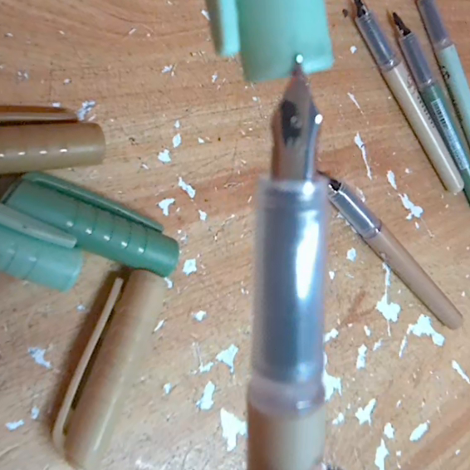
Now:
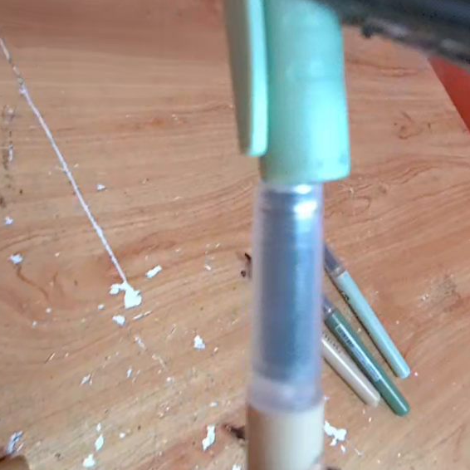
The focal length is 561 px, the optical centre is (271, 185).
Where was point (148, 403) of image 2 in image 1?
[230, 117]
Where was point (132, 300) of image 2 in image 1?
out of view
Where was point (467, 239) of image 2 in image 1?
out of view
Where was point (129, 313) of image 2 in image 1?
hidden
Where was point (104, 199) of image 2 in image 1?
out of view
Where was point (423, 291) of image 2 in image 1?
out of view
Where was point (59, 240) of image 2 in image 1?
out of view
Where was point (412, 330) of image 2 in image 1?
out of view
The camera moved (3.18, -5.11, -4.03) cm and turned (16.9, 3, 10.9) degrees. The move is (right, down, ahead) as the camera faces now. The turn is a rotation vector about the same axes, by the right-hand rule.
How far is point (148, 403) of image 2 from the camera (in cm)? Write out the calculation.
In image 1: (230, 117)
Lens distortion: small, but non-square pixels can throw off triangulation
Estimated depth ≈ 26.8 cm
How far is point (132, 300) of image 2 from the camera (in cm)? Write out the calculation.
In image 1: out of view, so can't triangulate
Estimated depth ≈ 28.9 cm
